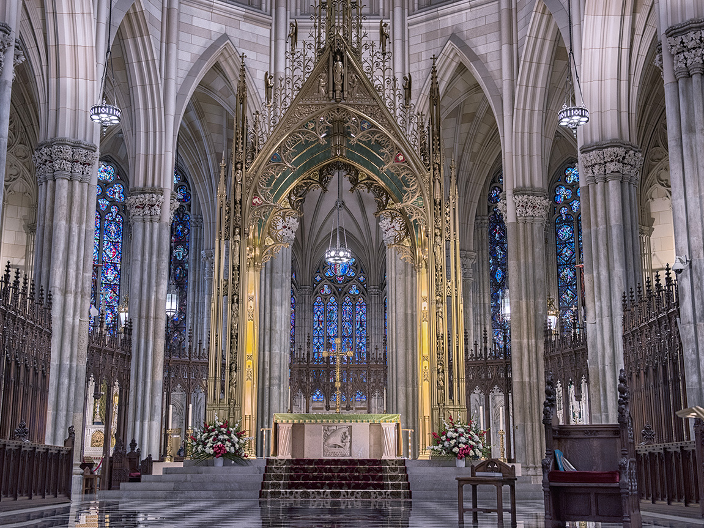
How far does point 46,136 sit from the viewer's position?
58.5 ft

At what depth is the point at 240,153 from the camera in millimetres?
17389

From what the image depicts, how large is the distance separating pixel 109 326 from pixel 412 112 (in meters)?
10.4

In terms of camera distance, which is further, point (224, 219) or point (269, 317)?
point (269, 317)

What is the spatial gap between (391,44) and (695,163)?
14166 mm

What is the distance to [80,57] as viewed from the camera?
17.9 m

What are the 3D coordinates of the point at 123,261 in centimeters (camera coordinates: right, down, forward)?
(-852, -9, 3089)

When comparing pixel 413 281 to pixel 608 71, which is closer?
pixel 608 71

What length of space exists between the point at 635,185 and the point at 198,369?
44.3 feet

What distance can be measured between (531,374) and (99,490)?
10.8m

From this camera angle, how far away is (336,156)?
17841 millimetres

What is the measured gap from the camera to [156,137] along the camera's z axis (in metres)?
22.3

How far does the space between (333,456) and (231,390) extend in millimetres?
2551

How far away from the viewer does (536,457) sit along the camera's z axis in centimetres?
2065

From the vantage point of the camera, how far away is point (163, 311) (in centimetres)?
2169

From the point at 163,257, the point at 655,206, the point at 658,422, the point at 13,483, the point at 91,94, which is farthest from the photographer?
the point at 655,206

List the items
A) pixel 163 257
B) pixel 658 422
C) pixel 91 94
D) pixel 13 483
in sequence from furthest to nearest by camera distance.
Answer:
pixel 163 257
pixel 91 94
pixel 658 422
pixel 13 483

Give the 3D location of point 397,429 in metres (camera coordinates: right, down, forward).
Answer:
(0.92, 3.36, 16.94)

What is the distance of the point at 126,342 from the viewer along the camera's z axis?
2073 cm

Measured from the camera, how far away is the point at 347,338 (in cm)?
3953

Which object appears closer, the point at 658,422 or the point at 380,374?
the point at 658,422

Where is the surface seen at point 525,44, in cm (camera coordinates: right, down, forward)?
(463, -583, 2224)

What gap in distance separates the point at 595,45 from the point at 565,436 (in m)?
11.0
